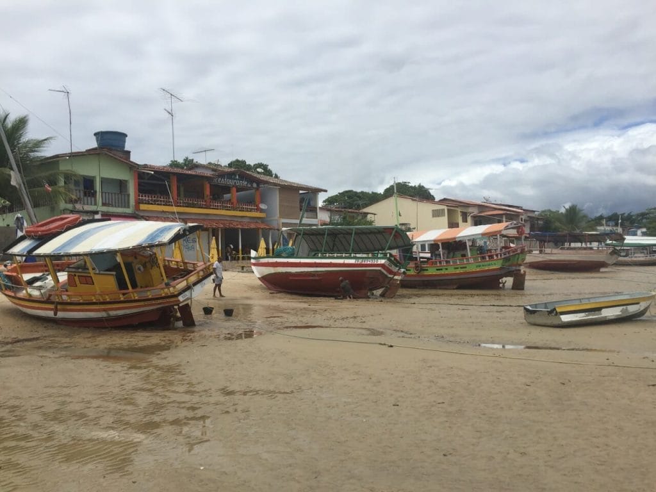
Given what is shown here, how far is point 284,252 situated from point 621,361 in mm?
14660

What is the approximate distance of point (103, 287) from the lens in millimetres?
11453

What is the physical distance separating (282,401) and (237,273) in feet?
70.6

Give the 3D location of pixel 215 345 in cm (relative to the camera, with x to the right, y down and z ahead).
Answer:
(-221, 196, 979)

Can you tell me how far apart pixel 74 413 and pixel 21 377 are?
2252mm

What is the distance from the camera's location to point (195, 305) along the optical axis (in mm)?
16203

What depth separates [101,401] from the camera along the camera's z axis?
624cm

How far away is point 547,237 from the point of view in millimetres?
42000

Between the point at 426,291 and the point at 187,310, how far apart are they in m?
13.0

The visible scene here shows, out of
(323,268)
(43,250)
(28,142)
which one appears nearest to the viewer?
(43,250)

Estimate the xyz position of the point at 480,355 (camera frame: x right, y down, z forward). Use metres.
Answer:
(2.55, 1.83, 8.30)

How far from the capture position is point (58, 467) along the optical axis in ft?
14.2

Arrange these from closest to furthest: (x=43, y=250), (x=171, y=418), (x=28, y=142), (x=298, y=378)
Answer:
(x=171, y=418)
(x=298, y=378)
(x=43, y=250)
(x=28, y=142)

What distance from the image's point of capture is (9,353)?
917 centimetres

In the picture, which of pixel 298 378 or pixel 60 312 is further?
pixel 60 312

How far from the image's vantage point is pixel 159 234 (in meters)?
10.7

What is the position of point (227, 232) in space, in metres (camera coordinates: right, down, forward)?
(-6.86, -0.94, 33.78)

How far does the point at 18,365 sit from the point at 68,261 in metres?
6.05

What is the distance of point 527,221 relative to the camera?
53.8 meters

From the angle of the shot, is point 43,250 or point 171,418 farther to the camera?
point 43,250

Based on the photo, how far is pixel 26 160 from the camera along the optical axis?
910 inches

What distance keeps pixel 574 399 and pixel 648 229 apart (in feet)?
218

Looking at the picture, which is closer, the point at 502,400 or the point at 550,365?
the point at 502,400
